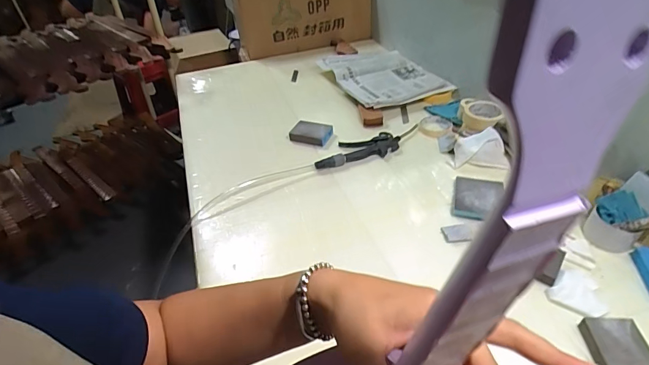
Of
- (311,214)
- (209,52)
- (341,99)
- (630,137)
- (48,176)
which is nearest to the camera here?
(630,137)

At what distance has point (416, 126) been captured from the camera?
1019 mm

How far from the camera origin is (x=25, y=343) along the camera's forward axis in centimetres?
20.6

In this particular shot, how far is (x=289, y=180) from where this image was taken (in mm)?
911

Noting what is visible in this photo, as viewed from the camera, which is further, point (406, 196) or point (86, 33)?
point (86, 33)

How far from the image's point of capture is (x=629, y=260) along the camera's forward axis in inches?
26.42

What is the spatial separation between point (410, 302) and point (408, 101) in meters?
0.95

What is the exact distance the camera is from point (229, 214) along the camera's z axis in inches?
32.87

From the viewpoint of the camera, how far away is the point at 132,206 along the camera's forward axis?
2013 mm

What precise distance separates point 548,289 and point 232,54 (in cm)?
191.3

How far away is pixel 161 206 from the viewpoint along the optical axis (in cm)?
203.8

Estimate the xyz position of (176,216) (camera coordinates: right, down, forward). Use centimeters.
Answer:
(-79.8, 18.3, 208.5)

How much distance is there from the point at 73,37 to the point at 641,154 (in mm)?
2473

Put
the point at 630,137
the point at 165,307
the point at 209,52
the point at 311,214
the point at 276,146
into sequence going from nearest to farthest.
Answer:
the point at 165,307 < the point at 630,137 < the point at 311,214 < the point at 276,146 < the point at 209,52

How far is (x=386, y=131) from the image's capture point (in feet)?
3.31

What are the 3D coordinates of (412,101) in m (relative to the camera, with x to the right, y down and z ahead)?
(0.253, -0.234, 1.114)

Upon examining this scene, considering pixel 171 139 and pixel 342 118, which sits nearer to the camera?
pixel 342 118

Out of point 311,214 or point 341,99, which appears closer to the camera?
point 311,214

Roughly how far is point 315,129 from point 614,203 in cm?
67.9

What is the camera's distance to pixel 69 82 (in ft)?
4.71

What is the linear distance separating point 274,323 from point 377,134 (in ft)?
2.53

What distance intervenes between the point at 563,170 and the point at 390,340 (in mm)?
145

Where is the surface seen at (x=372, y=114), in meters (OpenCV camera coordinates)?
(0.137, -0.194, 1.099)
